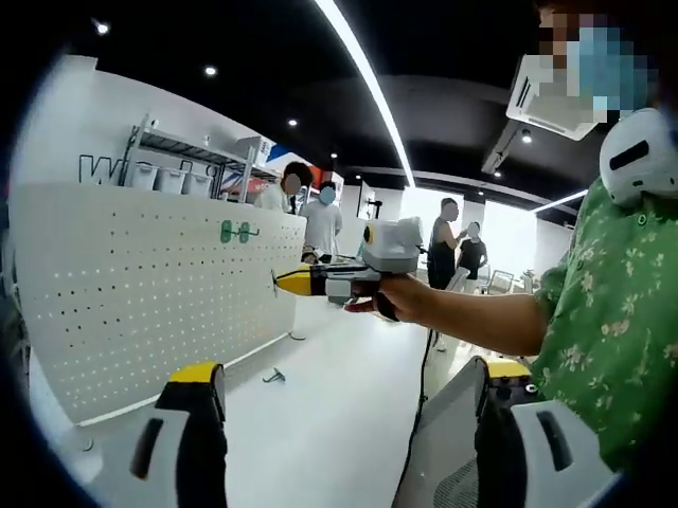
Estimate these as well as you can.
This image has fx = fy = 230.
> How far is the point at (345, 290) from me, looking through this camera?
26.7cm
> Is the separation between the small metal hook @ (275, 375) and the camera under 22cm? Write 1 for yes and 0 for no.
0
> How far off is the white table @ (317, 422) from the small metal hook @ (275, 375)?
16.2cm
> depth from camera for the point at (358, 109)
284.1cm
> Guess how far the white table @ (317, 422) is from the lens.
33.2cm
